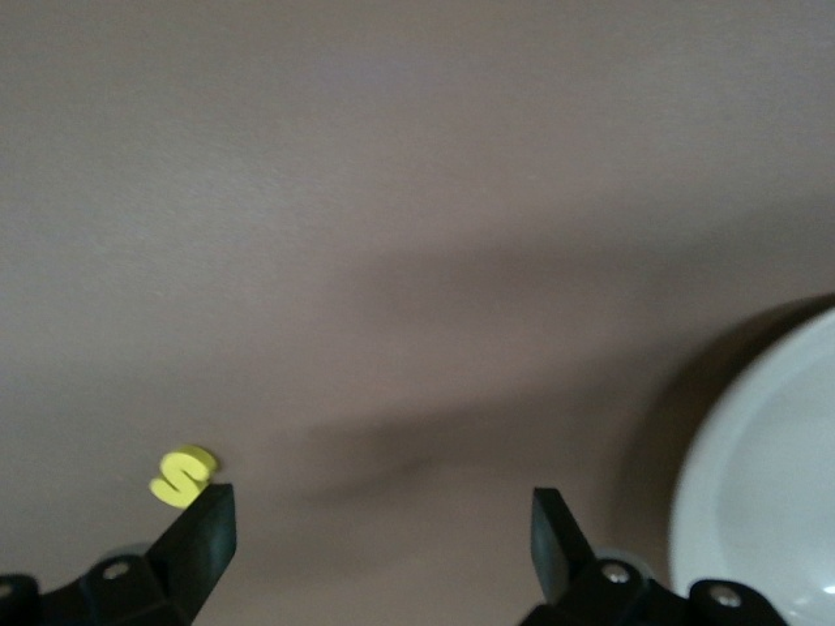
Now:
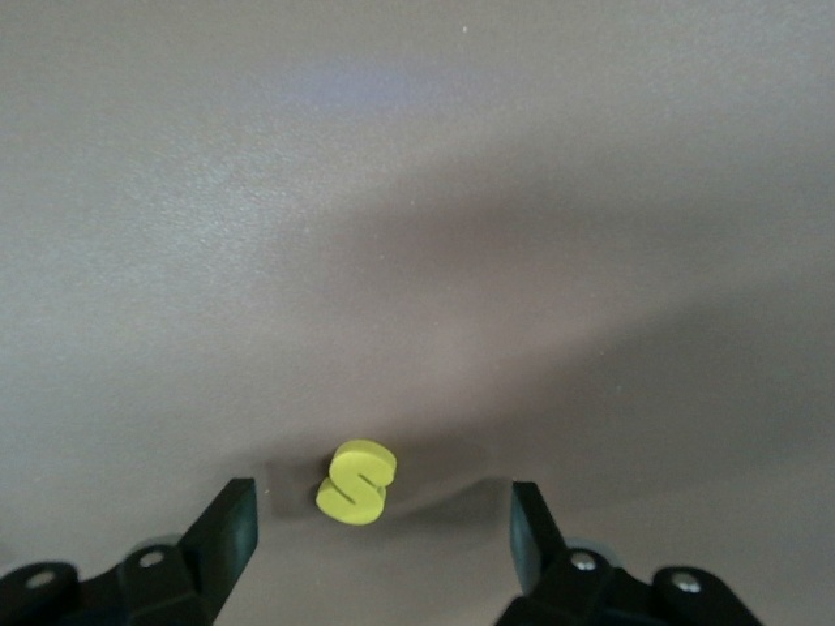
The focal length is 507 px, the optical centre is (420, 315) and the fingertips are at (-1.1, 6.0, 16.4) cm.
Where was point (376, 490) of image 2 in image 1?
[192, 482]
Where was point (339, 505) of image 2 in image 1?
[168, 492]
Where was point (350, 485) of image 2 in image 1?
[175, 478]
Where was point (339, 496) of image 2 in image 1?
[168, 485]
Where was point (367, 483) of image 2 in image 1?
[187, 476]
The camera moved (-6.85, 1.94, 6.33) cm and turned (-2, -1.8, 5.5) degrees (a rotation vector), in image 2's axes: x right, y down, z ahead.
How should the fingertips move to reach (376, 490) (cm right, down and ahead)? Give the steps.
Match in image 1: (192, 482)
Lens distortion: small
Without the rotation = (192, 482) rotated by (2, 1.8, -5.5) degrees = (229, 480)
Parallax in x = 229 - 376 = -147 px
Pixels from centre = 229 - 420 = -191 px
Depth = (focal length * move right - pixels from centre * move ahead) / parallax = (507 * (-6.85) - (-191) * 6.33) / (-147) = (-3472.95 - (-1209.03)) / (-147) = -2263.92 / (-147) = 15.4 cm
Right of the camera = (x - centre x) * depth / focal length = (376 - 420) * 15.4 / 507 = -1.3 cm
Down from the camera = (y - centre y) * depth / focal length = (490 - 315) * 15.4 / 507 = 5.3 cm
Offset = (right, down, depth) - fingertips = (-1.3, 5.3, 15.4) - (-1.1, 6.0, 16.4) = (-0.2, -0.7, -1.0) cm
Between the fingers? yes
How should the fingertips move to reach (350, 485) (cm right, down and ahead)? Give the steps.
Match in image 1: (175, 478)
Lens distortion: small
Without the rotation = (175, 478) rotated by (2, 1.8, -5.5) degrees = (212, 478)
Parallax in x = 212 - 350 = -138 px
Pixels from centre = 212 - 420 = -208 px
Depth = (focal length * move right - pixels from centre * move ahead) / parallax = (507 * (-6.85) - (-208) * 6.33) / (-138) = (-3472.95 - (-1316.64)) / (-138) = -2156.31 / (-138) = 15.6 cm
Right of the camera = (x - centre x) * depth / focal length = (350 - 420) * 15.6 / 507 = -2.2 cm
Down from the camera = (y - centre y) * depth / focal length = (485 - 315) * 15.6 / 507 = 5.2 cm
Offset = (right, down, depth) - fingertips = (-2.2, 5.2, 15.6) - (-1.1, 6.0, 16.4) = (-1.1, -0.8, -0.8) cm
Between the fingers? yes
